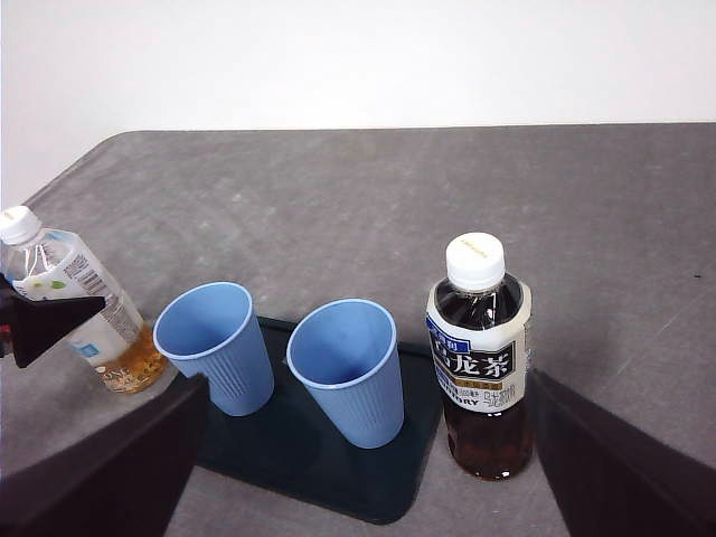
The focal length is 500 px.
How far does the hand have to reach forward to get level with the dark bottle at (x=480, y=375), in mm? 144mm
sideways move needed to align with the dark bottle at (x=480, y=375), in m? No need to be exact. right: 0.06m
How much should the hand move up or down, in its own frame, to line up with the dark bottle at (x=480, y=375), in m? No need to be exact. down: 0.09m
